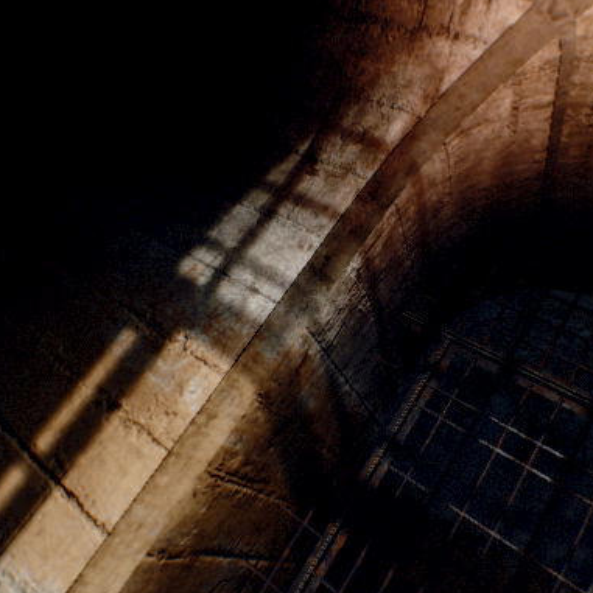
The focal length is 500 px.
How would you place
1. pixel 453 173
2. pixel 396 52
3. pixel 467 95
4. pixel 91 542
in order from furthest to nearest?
1. pixel 453 173
2. pixel 396 52
3. pixel 467 95
4. pixel 91 542

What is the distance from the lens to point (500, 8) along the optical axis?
1.81 metres

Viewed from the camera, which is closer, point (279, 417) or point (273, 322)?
point (273, 322)

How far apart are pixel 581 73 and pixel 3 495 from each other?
2762mm

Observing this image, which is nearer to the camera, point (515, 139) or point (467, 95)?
point (467, 95)

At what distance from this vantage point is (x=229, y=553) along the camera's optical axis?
2.31 meters

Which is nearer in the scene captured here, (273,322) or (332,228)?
(273,322)

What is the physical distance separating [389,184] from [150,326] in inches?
46.1

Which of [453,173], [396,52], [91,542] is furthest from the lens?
[453,173]

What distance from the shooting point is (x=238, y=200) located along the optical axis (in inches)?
91.3

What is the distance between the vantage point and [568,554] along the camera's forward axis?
2014 mm

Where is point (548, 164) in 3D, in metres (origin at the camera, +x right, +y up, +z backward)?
(1.23, 0.64, -2.31)

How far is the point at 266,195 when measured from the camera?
228cm

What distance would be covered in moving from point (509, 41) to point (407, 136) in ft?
1.68

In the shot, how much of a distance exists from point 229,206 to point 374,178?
68cm

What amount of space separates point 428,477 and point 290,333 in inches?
182

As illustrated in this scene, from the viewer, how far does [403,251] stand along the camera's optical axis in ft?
7.97

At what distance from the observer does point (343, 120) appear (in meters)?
2.26

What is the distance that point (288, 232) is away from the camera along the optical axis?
2130mm

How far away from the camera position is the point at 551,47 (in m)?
1.82

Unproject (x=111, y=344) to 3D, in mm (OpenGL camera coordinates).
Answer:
(-759, -199, -2156)

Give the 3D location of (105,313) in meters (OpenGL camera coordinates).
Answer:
(-0.82, -0.07, -2.25)

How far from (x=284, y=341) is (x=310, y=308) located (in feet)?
0.56
